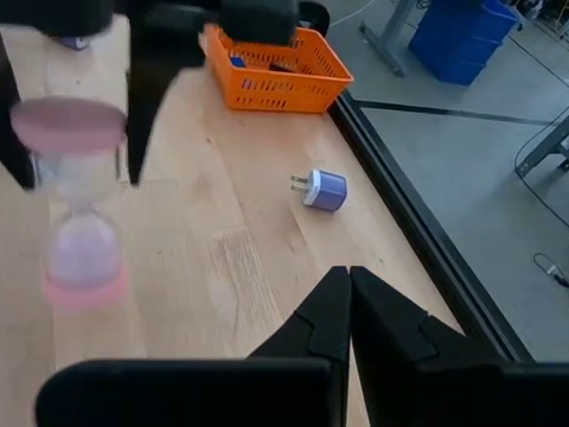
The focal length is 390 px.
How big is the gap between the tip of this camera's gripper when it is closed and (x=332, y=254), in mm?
231

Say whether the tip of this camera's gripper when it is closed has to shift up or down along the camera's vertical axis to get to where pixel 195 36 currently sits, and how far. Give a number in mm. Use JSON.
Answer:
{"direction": "up", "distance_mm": 93}

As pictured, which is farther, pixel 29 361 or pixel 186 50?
pixel 29 361

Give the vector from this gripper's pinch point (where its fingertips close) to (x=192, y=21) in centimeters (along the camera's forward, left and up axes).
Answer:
(5.4, 5.5, 9.8)

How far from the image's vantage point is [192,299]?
0.886 feet

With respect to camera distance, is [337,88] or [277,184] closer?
[277,184]

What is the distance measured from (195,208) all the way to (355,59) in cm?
261.9

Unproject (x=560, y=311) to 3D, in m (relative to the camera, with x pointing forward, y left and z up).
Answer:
(1.633, -1.233, -0.438)

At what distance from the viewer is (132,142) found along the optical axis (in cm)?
18.3

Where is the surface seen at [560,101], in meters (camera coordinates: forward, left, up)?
(3.547, -2.659, 1.083)

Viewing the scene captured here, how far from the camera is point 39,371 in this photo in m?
0.216

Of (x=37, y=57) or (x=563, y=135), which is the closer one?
(x=37, y=57)

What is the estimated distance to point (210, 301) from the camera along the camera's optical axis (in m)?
0.273

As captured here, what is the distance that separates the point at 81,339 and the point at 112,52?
0.318 meters

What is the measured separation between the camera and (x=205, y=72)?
459 mm

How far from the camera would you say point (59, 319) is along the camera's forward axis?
0.236m

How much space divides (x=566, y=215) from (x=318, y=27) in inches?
91.94

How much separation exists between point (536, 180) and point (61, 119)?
281.4 centimetres

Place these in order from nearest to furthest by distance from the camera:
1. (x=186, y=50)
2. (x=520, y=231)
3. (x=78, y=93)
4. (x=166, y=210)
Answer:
1. (x=186, y=50)
2. (x=166, y=210)
3. (x=78, y=93)
4. (x=520, y=231)

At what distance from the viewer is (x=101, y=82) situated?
0.387 meters

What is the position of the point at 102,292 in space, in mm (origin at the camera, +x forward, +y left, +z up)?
(249, 114, -50)

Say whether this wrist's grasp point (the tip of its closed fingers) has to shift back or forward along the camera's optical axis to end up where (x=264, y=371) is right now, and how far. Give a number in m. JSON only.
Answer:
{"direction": "back", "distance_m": 0.073}

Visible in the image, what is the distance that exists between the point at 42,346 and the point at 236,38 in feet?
0.651

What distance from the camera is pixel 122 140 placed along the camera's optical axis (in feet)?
0.576

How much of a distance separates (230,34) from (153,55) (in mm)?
32

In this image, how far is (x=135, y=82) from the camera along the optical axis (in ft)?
0.544

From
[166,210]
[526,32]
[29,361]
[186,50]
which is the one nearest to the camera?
[186,50]
